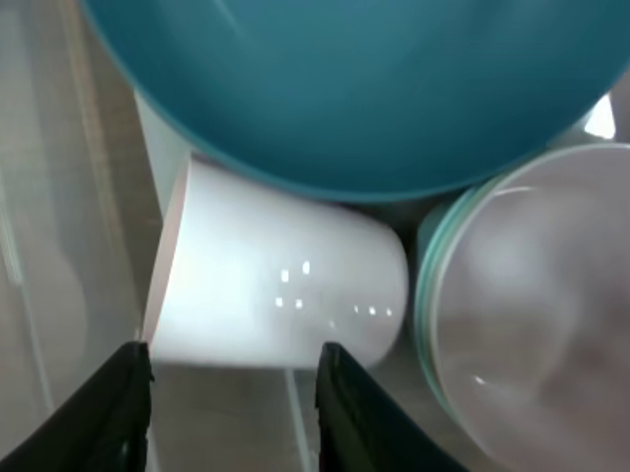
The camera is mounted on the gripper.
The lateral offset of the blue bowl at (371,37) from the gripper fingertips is 0.056 m to the right.
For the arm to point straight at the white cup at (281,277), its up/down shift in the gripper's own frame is 0.027 m down.
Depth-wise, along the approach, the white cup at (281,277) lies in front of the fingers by 0.064 m.
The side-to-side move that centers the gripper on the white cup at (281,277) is 0.014 m to the right.
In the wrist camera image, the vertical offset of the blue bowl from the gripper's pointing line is 0.031 m up.
